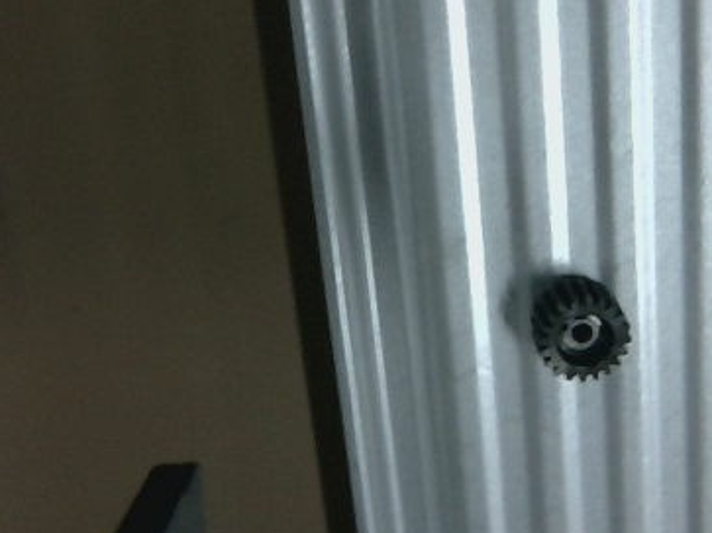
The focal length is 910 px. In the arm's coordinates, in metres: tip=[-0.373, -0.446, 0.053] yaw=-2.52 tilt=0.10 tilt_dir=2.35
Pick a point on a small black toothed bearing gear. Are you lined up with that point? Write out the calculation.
Small black toothed bearing gear: pixel (579, 318)
Going straight down, the gripper lands at: (451, 340)
Gap right in the image: about 0.029 m
Gap up in the image: about 0.009 m
Image right, in the arm's axes = (cos(yaw), sin(yaw)) = (cos(-2.52), sin(-2.52)) = (-0.813, -0.582)
Image up, in the arm's axes = (-sin(yaw), cos(yaw)) = (0.582, -0.813)
Move = gap right * image right + gap up * image up = 0.029 * (-0.813, -0.582) + 0.009 * (0.582, -0.813) = (-0.018, -0.024) m
Target = tip + move = (-0.373, -0.446) + (-0.018, -0.024) = (-0.391, -0.470) m
Distance to move = sqrt((-0.018)^2 + (-0.024)^2) = 0.030 m
Lined up (within 0.02 m)? 0.030 >= 0.02, so no
